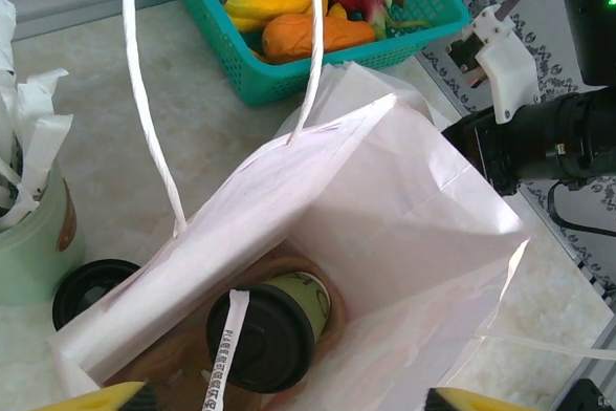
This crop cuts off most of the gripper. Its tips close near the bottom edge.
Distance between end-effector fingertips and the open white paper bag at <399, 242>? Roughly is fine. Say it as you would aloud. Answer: two hundred twenty-three millimetres
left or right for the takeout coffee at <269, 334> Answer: left
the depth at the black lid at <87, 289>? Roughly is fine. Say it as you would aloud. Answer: three hundred sixty-nine millimetres
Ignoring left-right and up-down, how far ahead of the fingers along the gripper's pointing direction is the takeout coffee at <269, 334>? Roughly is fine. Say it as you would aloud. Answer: one hundred seventy-nine millimetres
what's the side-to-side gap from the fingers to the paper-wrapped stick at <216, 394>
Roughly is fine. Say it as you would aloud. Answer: thirty-four millimetres to the left
